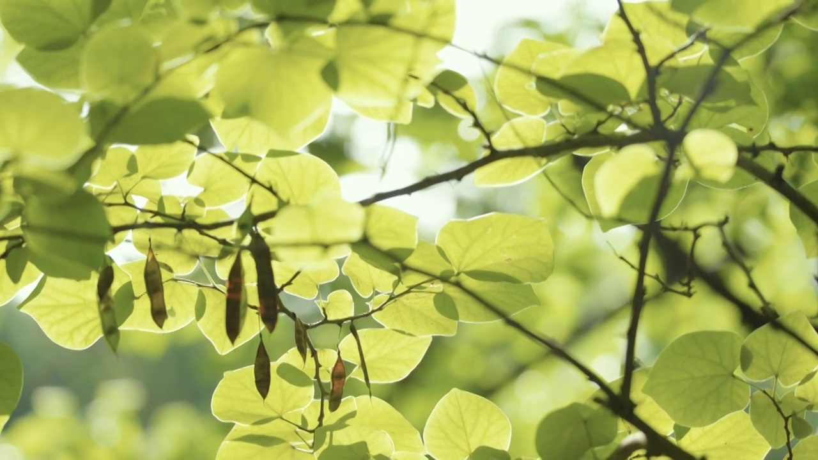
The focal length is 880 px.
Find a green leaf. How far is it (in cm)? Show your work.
Pixel: (499, 247)
Edges: (437, 241), (553, 253)
Apparent size = √((553 − 437)² + (253 − 241)²) = 117 px
True size ≈ 9.0 cm
Depth = focal length × true size ÷ apparent size = 880 × 9.0 ÷ 117 = 67.7 cm
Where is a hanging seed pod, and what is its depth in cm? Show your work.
Pixel: (265, 282)
Edges: (257, 232), (271, 331)
Apparent size = √((271 − 257)² + (331 − 232)²) = 100 px
True size ≈ 7.1 cm
Depth = focal length × true size ÷ apparent size = 880 × 7.1 ÷ 100 = 62.5 cm
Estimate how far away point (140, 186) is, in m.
0.734
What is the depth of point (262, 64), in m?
0.546
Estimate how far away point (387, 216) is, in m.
0.634
